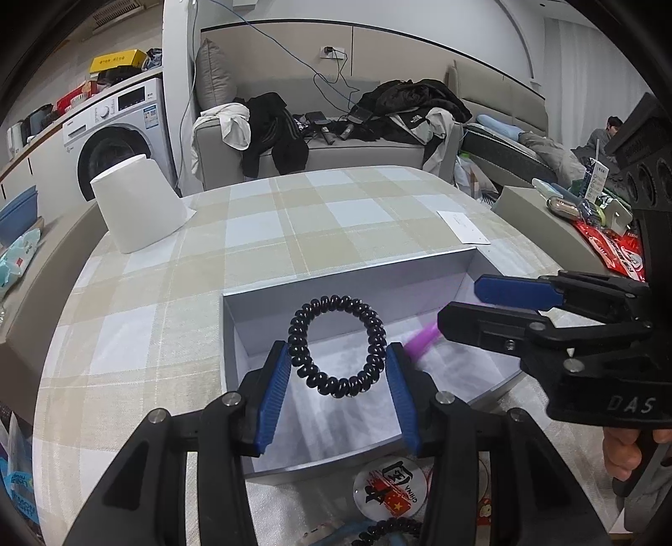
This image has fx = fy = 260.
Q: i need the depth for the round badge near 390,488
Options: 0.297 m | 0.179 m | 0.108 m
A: 0.108 m
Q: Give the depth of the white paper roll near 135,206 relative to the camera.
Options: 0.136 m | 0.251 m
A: 0.251 m
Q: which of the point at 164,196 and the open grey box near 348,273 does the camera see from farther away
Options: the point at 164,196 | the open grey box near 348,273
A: the point at 164,196
